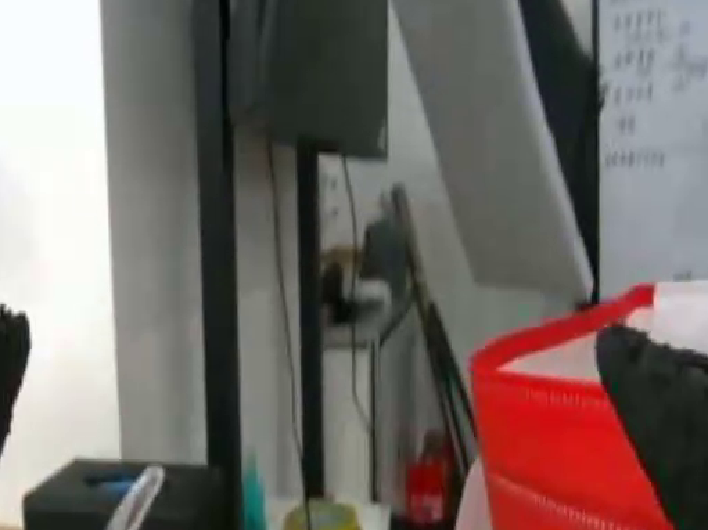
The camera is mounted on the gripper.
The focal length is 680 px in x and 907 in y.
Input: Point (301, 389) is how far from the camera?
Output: Approx. 149 cm.
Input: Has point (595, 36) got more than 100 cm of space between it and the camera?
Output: Yes.
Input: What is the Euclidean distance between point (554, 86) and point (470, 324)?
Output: Approx. 148 cm.
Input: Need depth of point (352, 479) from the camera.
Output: Approx. 190 cm.
